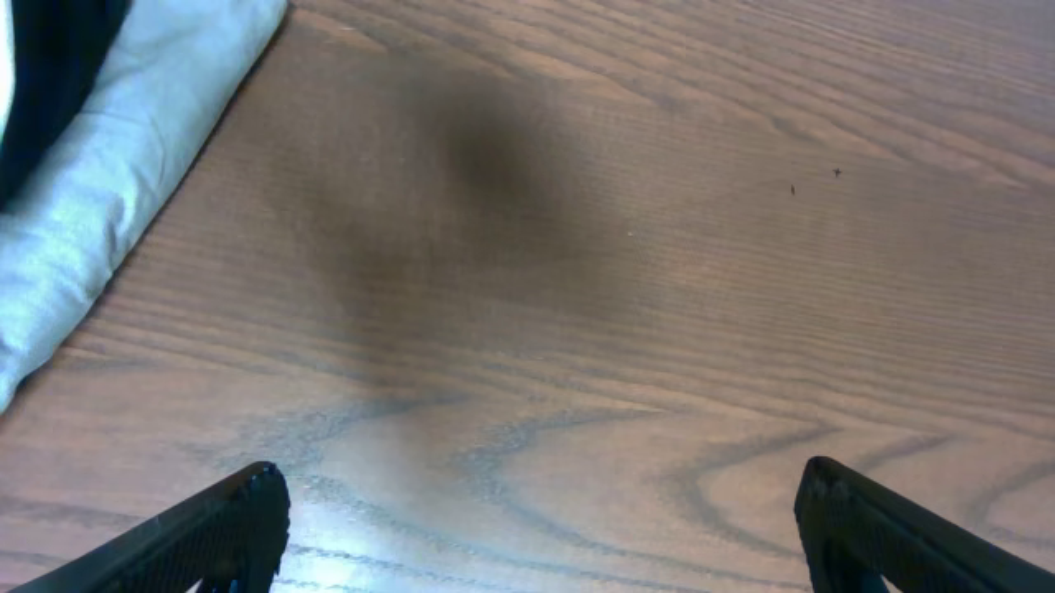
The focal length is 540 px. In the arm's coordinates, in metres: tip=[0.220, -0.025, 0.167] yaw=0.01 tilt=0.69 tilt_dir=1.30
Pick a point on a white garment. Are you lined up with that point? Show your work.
White garment: at (188, 43)
Going straight down, the gripper lands at: (446, 435)
Gap right in the picture ≈ -0.128 m
Gap up in the picture ≈ 0.176 m
Picture right, in the arm's axes = (cos(yaw), sin(yaw)) = (cos(0.01), sin(0.01)) = (1.000, 0.010)
Picture up, in the arm's axes = (-sin(yaw), cos(yaw)) = (-0.010, 1.000)
Move = gap right · picture right + gap up · picture up = -0.128 · (1.000, 0.010) + 0.176 · (-0.010, 1.000) = (-0.130, 0.175) m
Goal = tip + move = (0.220, -0.025) + (-0.130, 0.175) = (0.090, 0.150) m
Length of the move = √((-0.130)² + 0.175²) = 0.218 m
Lined up (within 0.02 m)? 0.218 ≥ 0.02, so no
